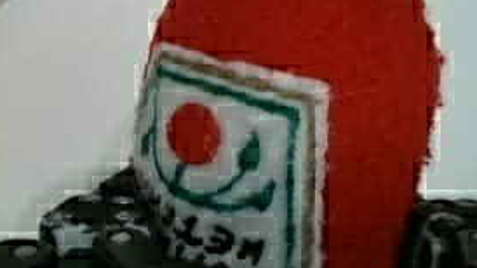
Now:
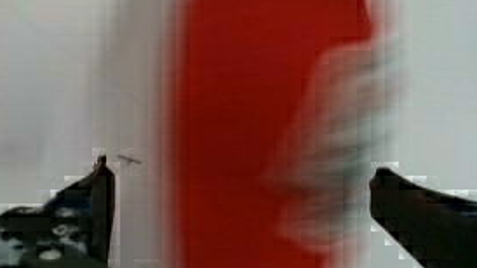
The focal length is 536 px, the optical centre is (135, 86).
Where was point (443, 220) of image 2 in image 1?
on the gripper
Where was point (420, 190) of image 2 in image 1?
on the gripper
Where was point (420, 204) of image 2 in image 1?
on the gripper
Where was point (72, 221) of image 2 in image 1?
on the gripper
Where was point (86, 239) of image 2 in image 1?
on the gripper
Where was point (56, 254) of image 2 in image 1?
on the gripper
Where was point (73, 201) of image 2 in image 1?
on the gripper
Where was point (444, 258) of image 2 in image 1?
on the gripper
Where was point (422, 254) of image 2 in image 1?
on the gripper
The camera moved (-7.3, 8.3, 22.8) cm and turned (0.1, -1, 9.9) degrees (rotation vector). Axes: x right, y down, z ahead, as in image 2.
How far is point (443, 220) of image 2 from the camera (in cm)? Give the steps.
Same point in image 1: it moves with the camera, so can't triangulate
Depth ≈ 13.2 cm
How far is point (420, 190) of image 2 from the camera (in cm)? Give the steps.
Same point in image 1: it moves with the camera, so can't triangulate
Depth ≈ 14.6 cm
